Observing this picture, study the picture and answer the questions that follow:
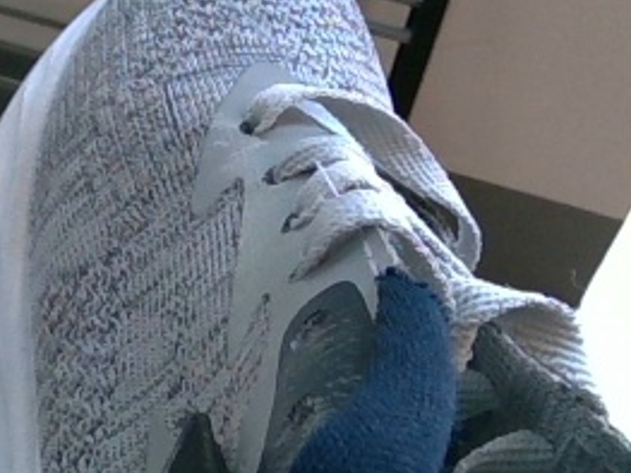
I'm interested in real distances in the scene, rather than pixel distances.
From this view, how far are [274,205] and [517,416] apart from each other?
36mm

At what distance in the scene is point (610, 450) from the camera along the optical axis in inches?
4.07

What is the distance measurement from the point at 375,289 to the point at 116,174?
6.1cm

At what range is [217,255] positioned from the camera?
0.12 meters

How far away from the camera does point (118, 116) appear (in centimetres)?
14.1

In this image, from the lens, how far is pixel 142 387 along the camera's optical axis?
11.4 centimetres

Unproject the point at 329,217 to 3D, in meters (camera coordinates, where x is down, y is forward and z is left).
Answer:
(-0.002, 0.102, -0.001)

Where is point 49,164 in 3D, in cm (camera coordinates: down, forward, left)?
(-1.1, 14.4, 4.1)

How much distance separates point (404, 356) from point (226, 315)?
35mm

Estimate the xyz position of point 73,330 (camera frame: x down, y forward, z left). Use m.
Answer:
(0.013, 0.125, 0.032)

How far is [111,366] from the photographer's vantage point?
4.66 inches

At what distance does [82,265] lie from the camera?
13.0 centimetres

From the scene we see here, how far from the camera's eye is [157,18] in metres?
0.16

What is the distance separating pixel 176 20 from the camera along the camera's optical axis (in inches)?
6.10

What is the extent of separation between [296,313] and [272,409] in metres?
0.01

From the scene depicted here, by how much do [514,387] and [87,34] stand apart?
0.09 metres

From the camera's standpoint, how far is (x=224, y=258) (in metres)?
0.11
